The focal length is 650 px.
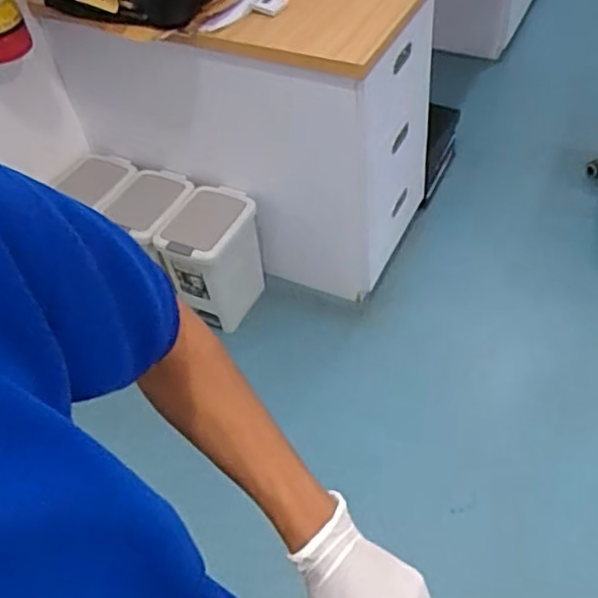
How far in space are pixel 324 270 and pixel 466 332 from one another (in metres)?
0.449

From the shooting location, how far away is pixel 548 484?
1501 mm

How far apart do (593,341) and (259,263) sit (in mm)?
967

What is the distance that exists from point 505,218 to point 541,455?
0.798 metres

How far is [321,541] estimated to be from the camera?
489 millimetres

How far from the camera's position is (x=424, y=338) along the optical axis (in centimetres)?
182.0

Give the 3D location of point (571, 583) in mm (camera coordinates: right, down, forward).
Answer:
(558, 579, 1322)

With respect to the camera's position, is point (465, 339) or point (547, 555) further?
point (465, 339)

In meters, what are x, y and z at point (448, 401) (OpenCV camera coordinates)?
(0.400, 0.272, 1.716)

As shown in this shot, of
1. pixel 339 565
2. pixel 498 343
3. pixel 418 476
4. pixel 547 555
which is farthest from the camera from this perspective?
pixel 498 343

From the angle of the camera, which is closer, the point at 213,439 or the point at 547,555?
the point at 213,439

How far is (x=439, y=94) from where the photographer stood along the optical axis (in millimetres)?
2237

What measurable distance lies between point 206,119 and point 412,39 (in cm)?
55.4

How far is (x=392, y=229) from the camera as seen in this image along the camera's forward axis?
1753mm

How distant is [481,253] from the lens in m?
1.996

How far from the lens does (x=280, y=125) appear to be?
1571mm

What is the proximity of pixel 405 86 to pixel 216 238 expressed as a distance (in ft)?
1.900

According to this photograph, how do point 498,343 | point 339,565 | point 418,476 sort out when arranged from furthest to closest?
point 498,343, point 418,476, point 339,565

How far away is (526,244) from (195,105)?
1085mm

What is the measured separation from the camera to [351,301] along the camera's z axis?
185.0cm

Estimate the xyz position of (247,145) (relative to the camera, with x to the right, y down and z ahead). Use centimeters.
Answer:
(-13.2, -39.7, 165.9)

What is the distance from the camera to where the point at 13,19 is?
4.431 ft
